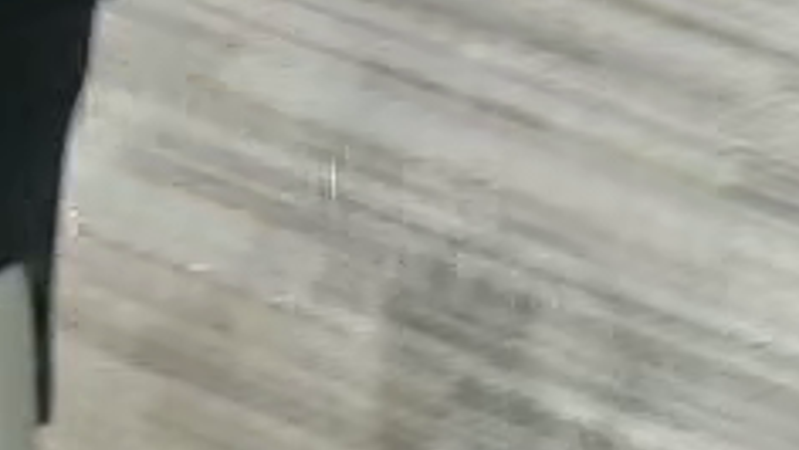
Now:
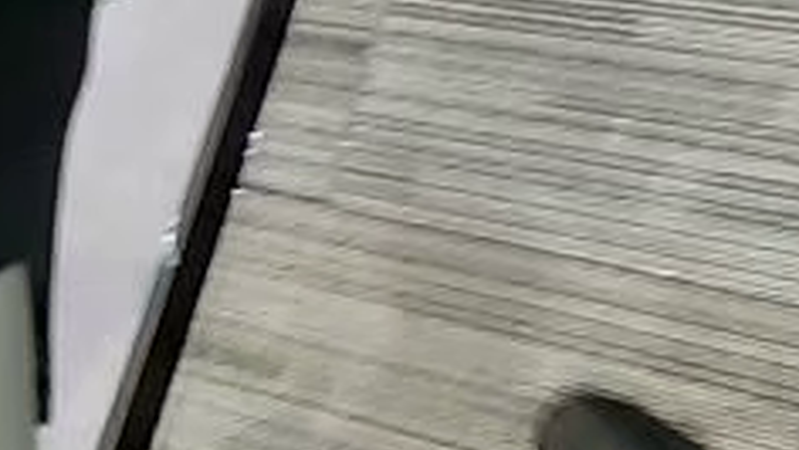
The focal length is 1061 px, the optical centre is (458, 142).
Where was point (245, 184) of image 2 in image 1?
out of view
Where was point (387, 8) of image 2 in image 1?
out of view
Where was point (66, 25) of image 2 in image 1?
on the gripper
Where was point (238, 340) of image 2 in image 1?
out of view
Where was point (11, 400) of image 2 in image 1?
on the gripper
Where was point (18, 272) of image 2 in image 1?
on the gripper
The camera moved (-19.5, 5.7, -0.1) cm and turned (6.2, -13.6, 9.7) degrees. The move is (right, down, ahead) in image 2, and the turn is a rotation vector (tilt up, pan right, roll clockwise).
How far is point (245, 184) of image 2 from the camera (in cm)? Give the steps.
Same point in image 1: out of view, so can't triangulate
Depth ≈ 74.5 cm
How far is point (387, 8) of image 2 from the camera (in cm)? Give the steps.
Same point in image 1: out of view, so can't triangulate
Depth ≈ 77.9 cm
